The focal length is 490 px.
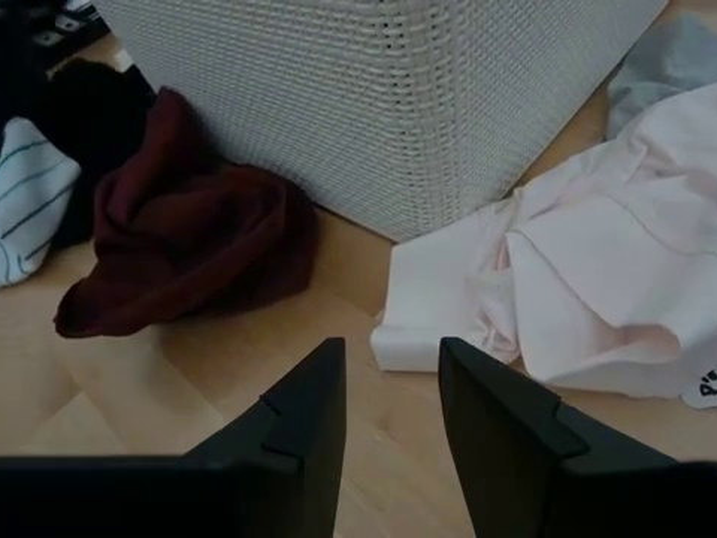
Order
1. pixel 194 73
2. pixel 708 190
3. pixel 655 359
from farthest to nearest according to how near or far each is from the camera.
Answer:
pixel 194 73, pixel 708 190, pixel 655 359

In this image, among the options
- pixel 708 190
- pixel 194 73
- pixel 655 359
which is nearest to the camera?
pixel 655 359

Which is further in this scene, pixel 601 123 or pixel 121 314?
pixel 601 123

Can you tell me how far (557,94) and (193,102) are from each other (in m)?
0.224

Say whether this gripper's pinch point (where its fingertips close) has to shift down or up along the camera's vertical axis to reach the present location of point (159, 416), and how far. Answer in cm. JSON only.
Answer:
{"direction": "down", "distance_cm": 5.7}

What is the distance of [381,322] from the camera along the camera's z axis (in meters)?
0.254

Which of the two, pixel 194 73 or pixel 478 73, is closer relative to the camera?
pixel 478 73

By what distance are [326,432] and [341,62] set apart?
0.527 ft

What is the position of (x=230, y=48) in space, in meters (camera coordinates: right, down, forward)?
(-0.063, -0.108, 0.236)

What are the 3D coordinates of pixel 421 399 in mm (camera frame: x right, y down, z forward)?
(29, 60, 224)

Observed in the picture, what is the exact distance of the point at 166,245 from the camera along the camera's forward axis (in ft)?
0.845

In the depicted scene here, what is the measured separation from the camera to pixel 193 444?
0.767 ft

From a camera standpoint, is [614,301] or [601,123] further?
[601,123]

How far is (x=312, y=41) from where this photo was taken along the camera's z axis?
7.61 inches

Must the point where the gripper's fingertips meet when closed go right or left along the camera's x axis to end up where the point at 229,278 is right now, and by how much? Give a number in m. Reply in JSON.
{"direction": "left", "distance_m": 0.074}

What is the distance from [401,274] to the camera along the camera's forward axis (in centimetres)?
24.1

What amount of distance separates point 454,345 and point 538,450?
0.126ft

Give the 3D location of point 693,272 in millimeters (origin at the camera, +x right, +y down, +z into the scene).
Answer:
(129, 1, 188)

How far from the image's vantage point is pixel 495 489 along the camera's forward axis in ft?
0.245

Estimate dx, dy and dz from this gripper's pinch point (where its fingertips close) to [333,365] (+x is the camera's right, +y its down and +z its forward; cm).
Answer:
(-1.2, -0.2, -2.1)

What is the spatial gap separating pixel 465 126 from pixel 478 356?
5.51 inches

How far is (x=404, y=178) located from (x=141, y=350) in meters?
0.179

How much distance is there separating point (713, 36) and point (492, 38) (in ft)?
0.724

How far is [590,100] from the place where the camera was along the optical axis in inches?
12.56

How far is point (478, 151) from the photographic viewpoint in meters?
0.229

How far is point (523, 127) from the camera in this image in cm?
25.6

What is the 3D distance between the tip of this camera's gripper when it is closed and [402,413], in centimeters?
12.3
